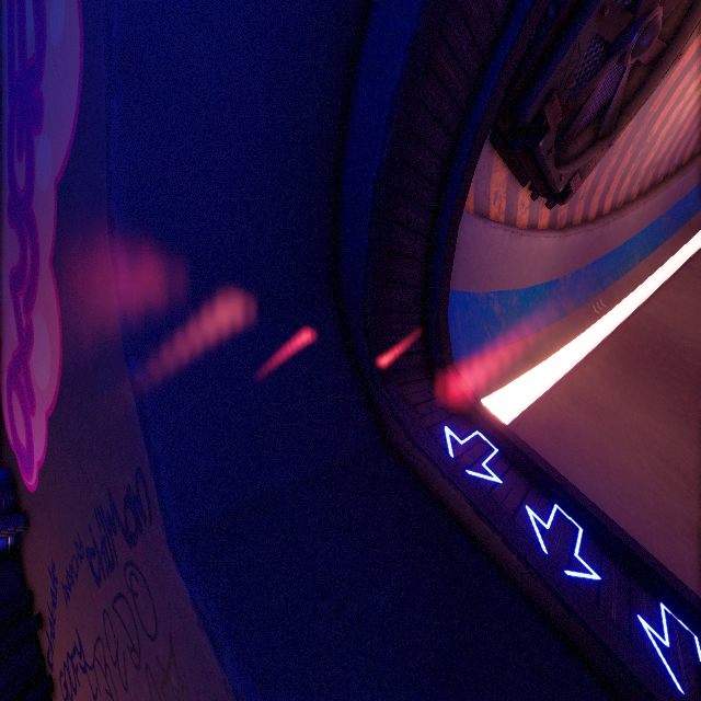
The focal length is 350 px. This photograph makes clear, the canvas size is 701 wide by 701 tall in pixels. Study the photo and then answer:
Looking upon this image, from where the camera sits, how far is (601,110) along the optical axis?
30.1 feet

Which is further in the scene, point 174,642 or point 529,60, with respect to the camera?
point 529,60

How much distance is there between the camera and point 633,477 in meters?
8.25

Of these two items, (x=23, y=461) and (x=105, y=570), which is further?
(x=23, y=461)

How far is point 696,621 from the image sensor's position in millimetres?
4172

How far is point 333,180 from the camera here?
440 centimetres

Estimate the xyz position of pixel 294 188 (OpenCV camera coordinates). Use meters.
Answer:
(-0.63, -1.80, 3.91)

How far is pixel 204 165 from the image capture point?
10.1 feet

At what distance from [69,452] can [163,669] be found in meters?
2.18

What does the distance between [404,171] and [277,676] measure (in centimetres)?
534

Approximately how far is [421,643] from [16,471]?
19.6 ft

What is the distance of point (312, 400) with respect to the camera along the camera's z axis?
11.9ft

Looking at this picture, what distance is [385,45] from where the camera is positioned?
3992 mm

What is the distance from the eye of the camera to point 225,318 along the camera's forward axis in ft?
10.4

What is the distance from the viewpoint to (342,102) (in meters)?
4.23

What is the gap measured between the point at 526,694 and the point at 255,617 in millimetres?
2122

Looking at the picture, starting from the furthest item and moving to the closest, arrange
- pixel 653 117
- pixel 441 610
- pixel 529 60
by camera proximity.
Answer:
pixel 653 117 → pixel 529 60 → pixel 441 610

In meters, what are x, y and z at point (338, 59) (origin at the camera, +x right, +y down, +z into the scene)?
(-0.13, -3.36, 4.05)

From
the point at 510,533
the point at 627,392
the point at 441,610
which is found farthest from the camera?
the point at 627,392

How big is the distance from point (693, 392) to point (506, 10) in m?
15.2

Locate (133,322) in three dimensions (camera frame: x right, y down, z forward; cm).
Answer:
(-159, -20, 257)

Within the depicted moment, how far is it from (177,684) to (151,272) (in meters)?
2.81

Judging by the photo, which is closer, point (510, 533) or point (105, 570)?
point (105, 570)
